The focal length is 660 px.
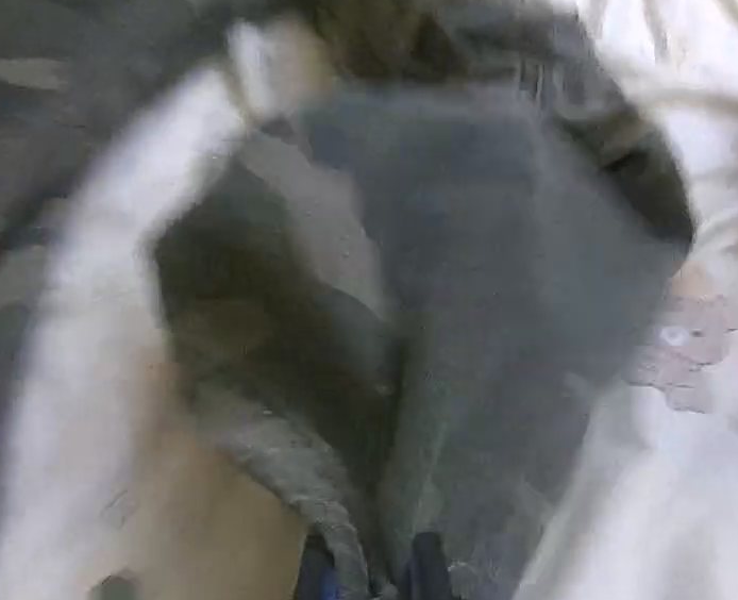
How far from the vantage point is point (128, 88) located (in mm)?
258

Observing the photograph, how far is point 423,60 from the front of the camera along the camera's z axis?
264mm

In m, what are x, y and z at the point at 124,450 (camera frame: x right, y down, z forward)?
(-0.074, 0.044, 0.185)

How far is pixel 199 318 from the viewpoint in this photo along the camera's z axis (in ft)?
0.505

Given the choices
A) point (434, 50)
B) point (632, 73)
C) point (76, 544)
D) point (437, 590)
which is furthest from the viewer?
point (632, 73)

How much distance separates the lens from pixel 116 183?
0.791ft

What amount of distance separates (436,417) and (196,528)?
0.083 meters

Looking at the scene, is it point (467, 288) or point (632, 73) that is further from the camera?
point (632, 73)

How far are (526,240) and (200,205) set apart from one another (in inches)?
3.09

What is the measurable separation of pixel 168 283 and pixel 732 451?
18.5cm

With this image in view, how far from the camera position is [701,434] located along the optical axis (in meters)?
0.199

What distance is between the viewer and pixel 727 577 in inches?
6.33

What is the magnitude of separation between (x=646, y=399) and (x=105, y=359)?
0.594 feet

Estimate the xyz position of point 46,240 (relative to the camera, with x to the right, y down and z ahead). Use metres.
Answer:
(-0.118, -0.025, 0.222)

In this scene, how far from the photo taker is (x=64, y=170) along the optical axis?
239mm

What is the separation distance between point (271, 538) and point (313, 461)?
0.173ft

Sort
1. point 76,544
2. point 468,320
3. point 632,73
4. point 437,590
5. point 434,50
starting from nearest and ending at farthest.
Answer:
point 437,590
point 468,320
point 76,544
point 434,50
point 632,73

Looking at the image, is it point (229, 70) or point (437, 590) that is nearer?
point (437, 590)

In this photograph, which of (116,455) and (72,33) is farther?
(72,33)

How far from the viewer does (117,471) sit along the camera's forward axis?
181mm

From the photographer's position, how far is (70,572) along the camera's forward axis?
0.538 ft

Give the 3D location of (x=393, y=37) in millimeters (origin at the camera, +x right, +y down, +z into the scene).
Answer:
(11, -117, 276)

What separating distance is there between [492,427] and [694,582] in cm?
9.4
